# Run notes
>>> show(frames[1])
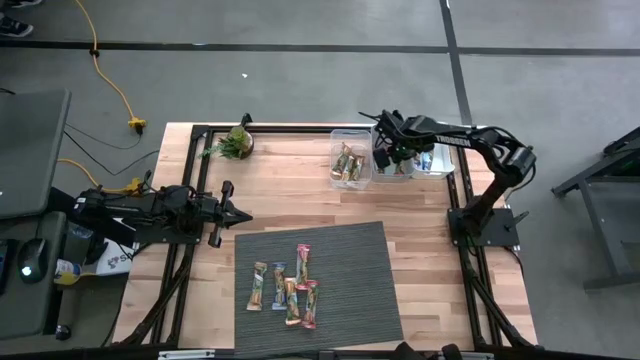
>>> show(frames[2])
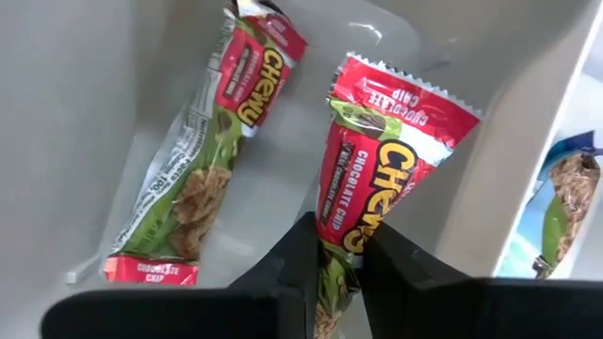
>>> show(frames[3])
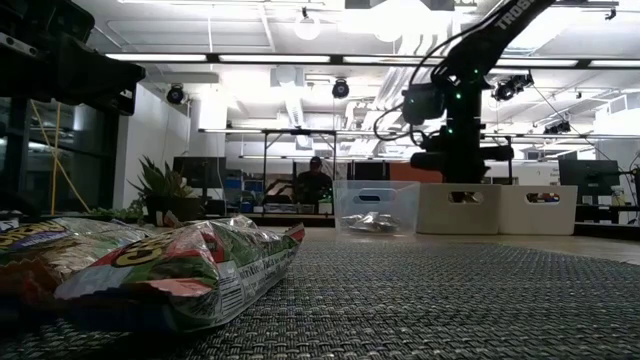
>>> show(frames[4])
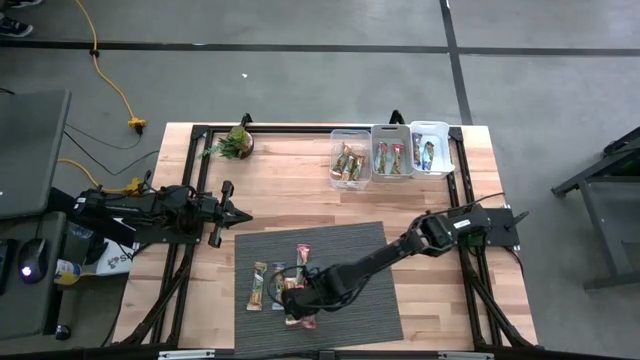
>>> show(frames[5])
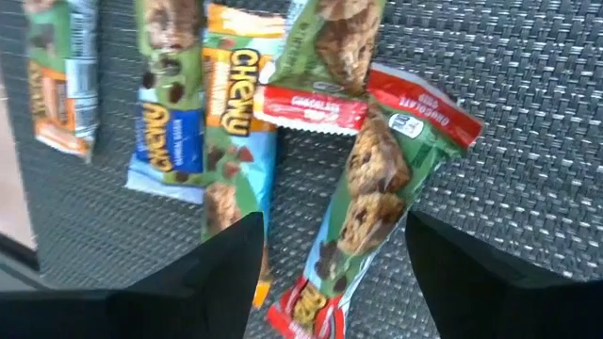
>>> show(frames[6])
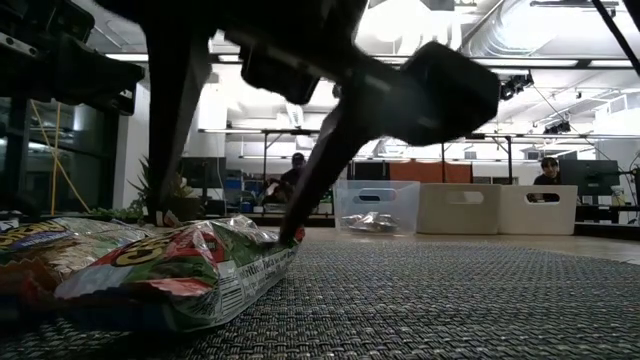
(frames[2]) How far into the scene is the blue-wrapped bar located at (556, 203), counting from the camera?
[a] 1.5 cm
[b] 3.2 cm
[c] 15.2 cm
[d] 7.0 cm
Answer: c
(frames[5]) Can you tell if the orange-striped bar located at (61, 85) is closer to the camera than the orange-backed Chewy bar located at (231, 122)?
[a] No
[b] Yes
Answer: a
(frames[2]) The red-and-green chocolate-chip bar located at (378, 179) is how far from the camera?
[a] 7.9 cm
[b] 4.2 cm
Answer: a
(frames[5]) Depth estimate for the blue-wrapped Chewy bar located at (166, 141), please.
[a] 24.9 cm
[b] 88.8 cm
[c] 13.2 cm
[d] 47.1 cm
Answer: c
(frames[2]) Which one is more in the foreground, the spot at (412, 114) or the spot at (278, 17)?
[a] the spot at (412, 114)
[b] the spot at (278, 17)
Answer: a
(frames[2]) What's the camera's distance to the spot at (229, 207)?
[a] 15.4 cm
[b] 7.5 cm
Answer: a
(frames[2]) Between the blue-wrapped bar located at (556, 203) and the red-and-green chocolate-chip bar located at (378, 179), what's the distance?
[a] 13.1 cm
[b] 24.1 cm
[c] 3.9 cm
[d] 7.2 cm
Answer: a
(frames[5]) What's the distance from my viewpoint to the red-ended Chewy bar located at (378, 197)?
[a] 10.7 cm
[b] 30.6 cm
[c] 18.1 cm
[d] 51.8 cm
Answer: a
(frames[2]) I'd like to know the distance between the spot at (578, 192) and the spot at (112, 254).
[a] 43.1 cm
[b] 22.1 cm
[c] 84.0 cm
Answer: b
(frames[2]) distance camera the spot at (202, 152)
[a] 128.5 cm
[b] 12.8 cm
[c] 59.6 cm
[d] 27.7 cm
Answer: b
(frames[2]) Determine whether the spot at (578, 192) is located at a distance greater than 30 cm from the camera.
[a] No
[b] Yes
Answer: a
